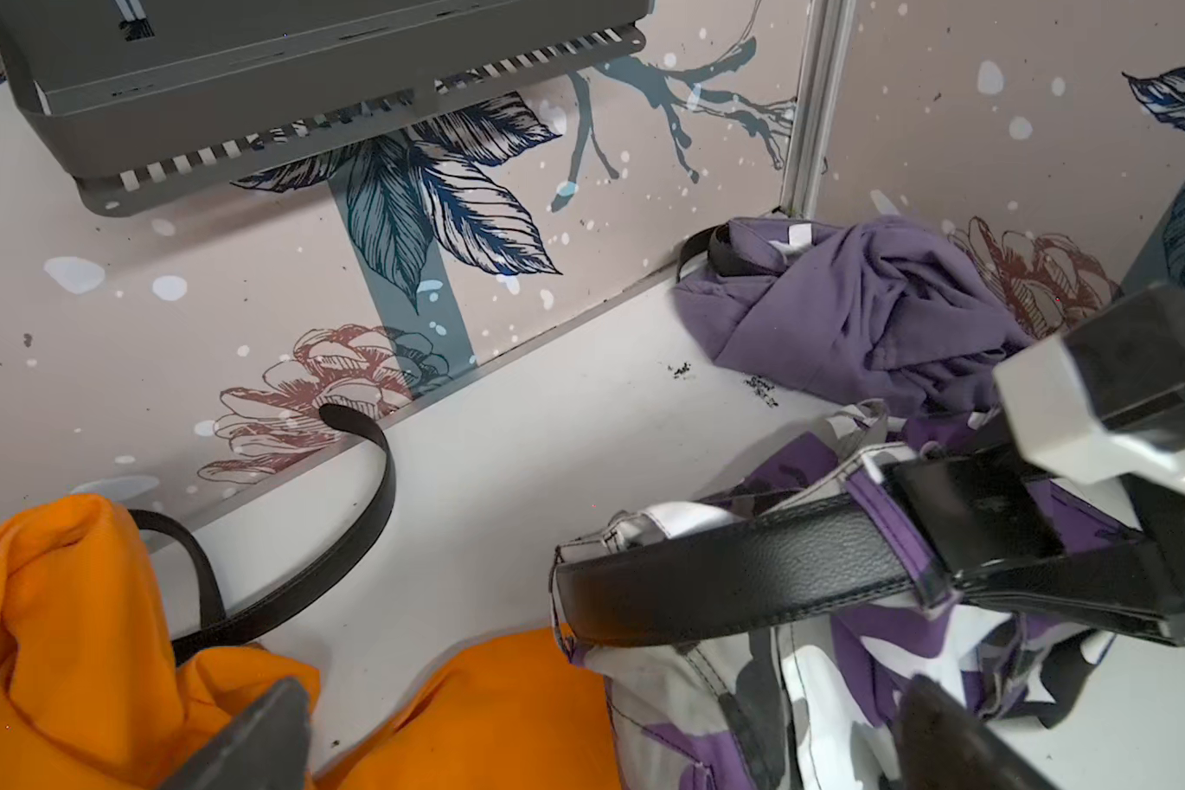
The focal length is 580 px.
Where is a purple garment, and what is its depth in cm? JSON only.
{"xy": [871, 321], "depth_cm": 62.7}
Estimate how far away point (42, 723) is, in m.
0.310
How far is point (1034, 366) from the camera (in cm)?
16.7
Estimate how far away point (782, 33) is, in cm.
76.6
